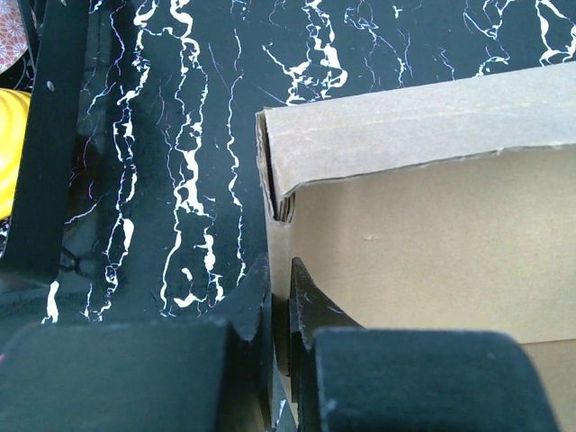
i need the depth for the point at (513,29)
(Unit: meters) -> 0.32
Need depth of the point at (219,297) from the camera. (Unit: meters) -> 0.26
Which has the lower depth value, the point at (469,188) or the point at (11,238)? -> point at (469,188)
For this image, is the point at (182,20) less than 0.2 metres away from the camera? -> no
The point at (315,211) — depth? (Unit: meters) -> 0.16
